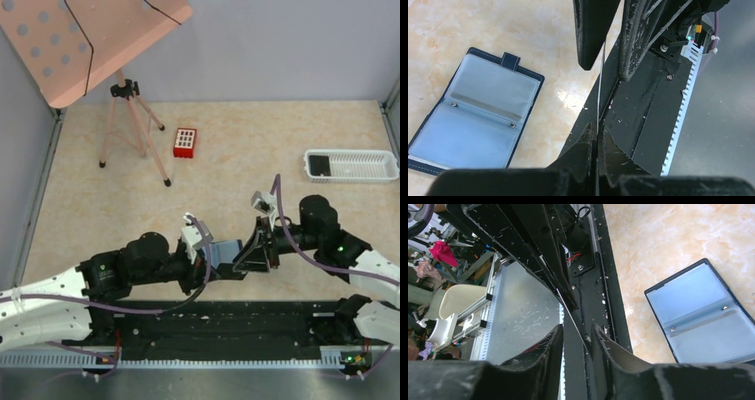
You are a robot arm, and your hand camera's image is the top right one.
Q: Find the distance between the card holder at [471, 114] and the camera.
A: 273 mm.
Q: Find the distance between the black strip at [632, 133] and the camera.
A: 335 mm.
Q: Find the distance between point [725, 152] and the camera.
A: 373 mm.
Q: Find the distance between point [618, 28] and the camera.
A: 381 mm.
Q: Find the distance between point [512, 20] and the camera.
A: 331 mm.
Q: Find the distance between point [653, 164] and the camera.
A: 327 mm.
